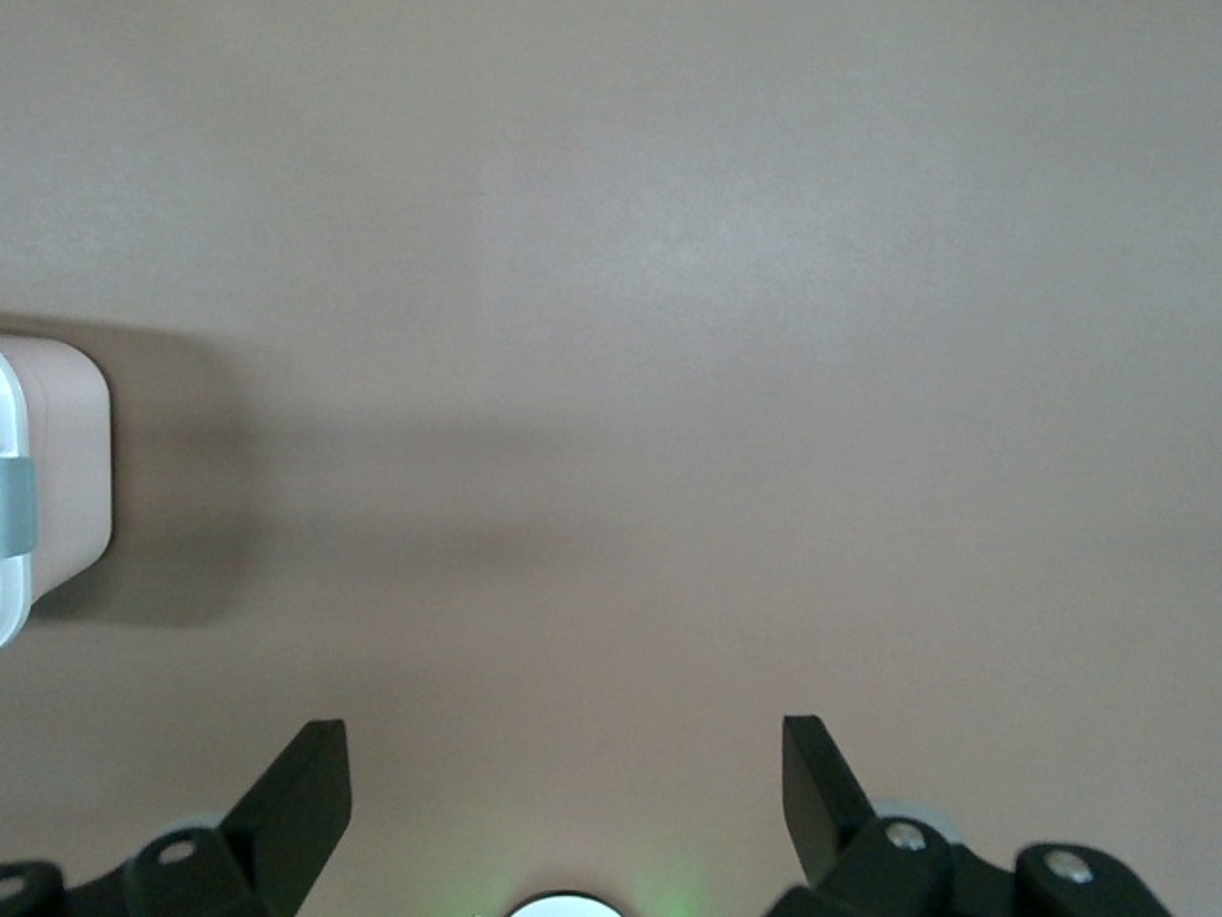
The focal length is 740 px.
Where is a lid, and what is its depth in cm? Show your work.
Location: (20, 501)
Opposite edges: (18, 379), (18, 631)
Size in the image = 631 - 379 = 252 px
True size ~ 16.9 cm
Depth = focal length * true size / size in the image = 740 * 16.9 / 252 = 49.6 cm
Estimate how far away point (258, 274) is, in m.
0.59
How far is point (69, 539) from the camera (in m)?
0.54
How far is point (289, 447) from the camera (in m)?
0.62
